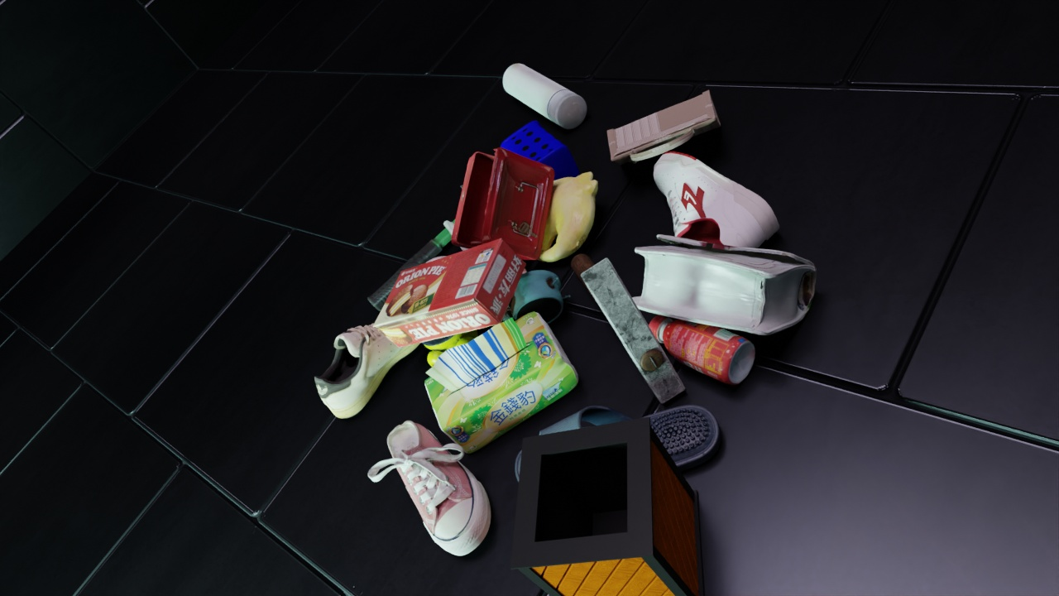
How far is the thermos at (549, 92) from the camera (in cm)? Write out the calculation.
Edges: (503, 74), (584, 119)
Real size across the line of sight ~ 18.1 cm
Apparent size = sqrt((584 - 503)**2 + (119 - 74)**2) = 93 px
Focal length ~ 760 px
Distance from the camera = focal length * real size / apparent size = 760 * 18.1 / 93 = 147.9 cm
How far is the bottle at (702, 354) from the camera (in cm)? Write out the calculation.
Edges: (648, 324), (752, 366)
Real size across the line of sight ~ 14.1 cm
Apparent size = sqrt((752 - 648)**2 + (366 - 324)**2) = 112 px
Distance from the camera = focal length * real size / apparent size = 760 * 14.1 / 112 = 95.7 cm
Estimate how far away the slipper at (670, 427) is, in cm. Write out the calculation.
Edges: (518, 454), (719, 439)
Real size across the line of sight ~ 24.2 cm
Apparent size = sqrt((719 - 518)**2 + (454 - 439)**2) = 202 px
Distance from the camera = focal length * real size / apparent size = 760 * 24.2 / 202 = 91.0 cm
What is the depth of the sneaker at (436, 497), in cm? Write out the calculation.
Edges: (387, 435), (487, 533)
Real size across the line of sight ~ 18.5 cm
Apparent size = sqrt((487 - 387)**2 + (533 - 435)**2) = 140 px
Distance from the camera = focal length * real size / apparent size = 760 * 18.5 / 140 = 100.4 cm
